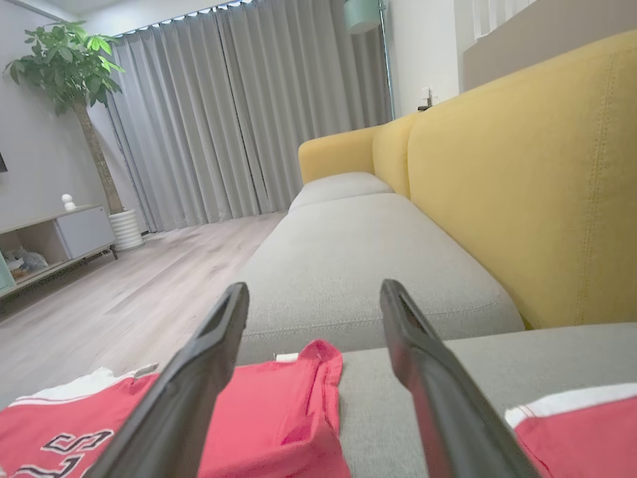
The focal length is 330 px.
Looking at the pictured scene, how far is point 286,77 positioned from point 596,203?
3422 millimetres

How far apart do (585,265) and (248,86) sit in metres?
3.537

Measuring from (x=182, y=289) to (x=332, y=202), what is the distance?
0.982 m

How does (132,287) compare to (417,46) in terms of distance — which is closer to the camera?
(132,287)

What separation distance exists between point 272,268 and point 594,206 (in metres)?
0.560

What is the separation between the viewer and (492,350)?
33.9cm

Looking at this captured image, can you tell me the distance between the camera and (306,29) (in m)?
3.283

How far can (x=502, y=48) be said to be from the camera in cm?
118.1

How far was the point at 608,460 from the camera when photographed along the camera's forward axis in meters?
0.168

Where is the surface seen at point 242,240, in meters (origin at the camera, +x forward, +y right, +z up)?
(2.622, -0.614, -0.015)

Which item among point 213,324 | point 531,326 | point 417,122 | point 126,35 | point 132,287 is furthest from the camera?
point 126,35

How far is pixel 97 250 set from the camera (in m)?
2.562

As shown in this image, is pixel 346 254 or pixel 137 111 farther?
pixel 137 111

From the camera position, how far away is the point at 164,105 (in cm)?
349.6

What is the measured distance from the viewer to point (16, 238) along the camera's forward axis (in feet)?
7.399

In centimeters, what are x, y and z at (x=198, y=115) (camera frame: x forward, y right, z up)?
(350.6, -126.6, 129.5)

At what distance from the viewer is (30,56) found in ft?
8.203

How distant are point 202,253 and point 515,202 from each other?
7.418ft

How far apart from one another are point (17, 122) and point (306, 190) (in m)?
2.333

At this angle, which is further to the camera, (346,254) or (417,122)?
(417,122)

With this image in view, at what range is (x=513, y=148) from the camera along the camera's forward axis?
1.868ft

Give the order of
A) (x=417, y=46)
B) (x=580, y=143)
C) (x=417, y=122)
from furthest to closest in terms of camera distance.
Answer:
(x=417, y=46), (x=417, y=122), (x=580, y=143)

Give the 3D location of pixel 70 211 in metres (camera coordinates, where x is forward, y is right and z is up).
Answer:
(2.386, -1.857, 0.208)
